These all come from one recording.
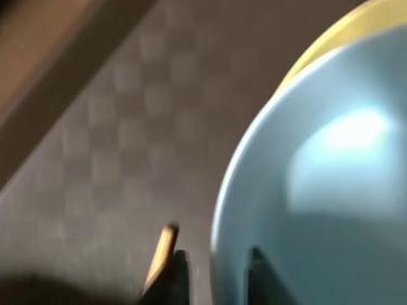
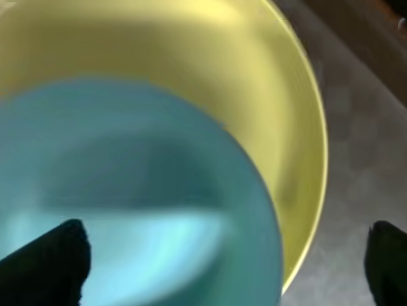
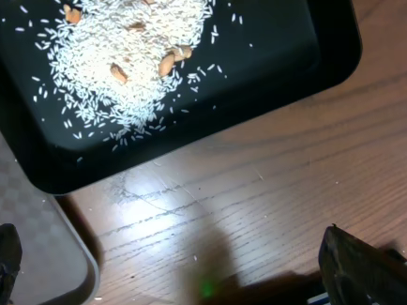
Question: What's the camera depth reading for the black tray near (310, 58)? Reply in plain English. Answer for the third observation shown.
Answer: Roughly 257 mm from the viewpoint.

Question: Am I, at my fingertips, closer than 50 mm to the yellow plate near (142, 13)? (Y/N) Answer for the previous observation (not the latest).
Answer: N

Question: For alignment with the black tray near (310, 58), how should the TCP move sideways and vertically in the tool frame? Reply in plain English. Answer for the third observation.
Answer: Correction is 121 mm to the right and 28 mm up.

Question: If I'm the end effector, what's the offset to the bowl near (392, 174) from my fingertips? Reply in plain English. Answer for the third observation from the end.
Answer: Go 60 mm to the right, 14 mm up and 34 mm forward.

